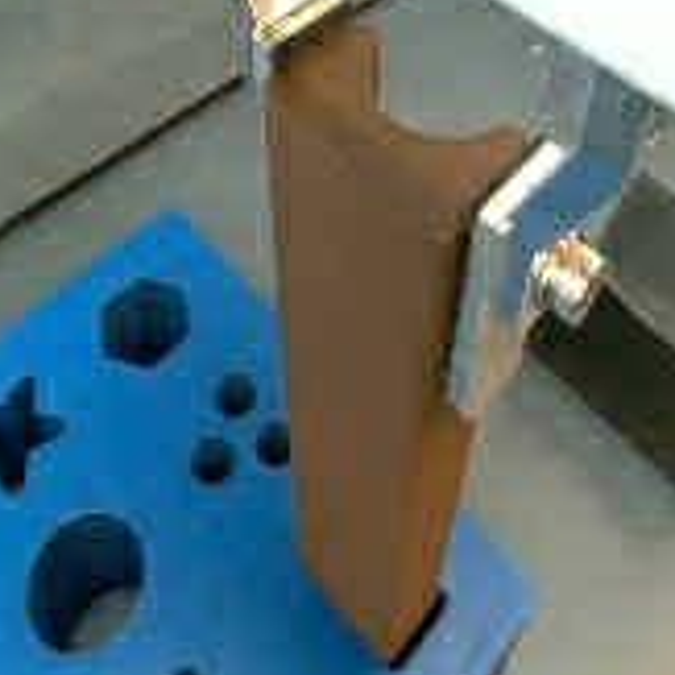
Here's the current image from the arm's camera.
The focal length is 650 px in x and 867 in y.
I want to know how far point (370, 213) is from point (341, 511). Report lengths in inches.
~3 in.

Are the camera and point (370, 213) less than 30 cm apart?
Yes.

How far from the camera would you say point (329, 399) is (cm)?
~16 cm.

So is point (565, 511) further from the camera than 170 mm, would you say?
Yes.

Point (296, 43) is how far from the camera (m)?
~0.14 m.

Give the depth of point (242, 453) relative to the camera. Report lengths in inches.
~10 in.

